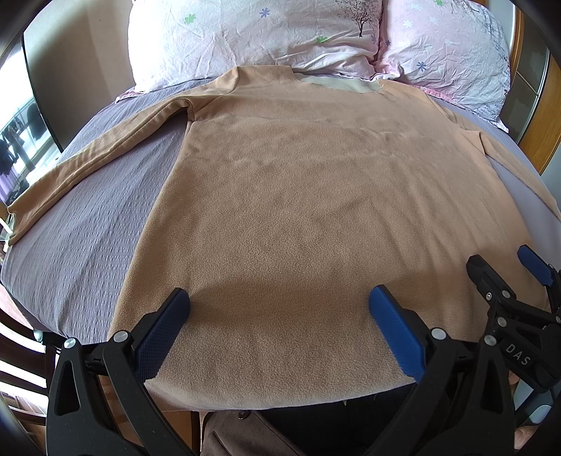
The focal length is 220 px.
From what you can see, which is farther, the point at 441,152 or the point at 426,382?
the point at 441,152

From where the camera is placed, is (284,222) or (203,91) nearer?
(284,222)

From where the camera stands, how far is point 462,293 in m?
0.101

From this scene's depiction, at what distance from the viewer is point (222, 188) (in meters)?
0.151

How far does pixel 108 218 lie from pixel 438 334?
232 mm

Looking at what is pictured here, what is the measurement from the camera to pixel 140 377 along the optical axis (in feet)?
0.170

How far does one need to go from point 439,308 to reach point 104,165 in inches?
13.14

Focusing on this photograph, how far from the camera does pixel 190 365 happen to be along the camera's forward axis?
0.088 metres

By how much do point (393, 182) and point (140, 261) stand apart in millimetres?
188

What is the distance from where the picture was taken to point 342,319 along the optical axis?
102 mm

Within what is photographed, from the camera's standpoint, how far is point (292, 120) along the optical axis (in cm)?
20.3

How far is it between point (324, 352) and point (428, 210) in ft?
0.404

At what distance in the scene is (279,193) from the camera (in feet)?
0.483

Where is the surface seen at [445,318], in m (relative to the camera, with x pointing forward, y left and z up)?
(0.095, -0.098, -0.053)

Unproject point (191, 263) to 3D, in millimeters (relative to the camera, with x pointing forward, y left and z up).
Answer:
(120, 53, -20)

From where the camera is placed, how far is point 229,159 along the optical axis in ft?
0.557

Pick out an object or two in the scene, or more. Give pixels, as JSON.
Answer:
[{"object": "lilac textured sheet", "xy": [91, 225]}]

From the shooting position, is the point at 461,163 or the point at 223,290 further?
the point at 461,163
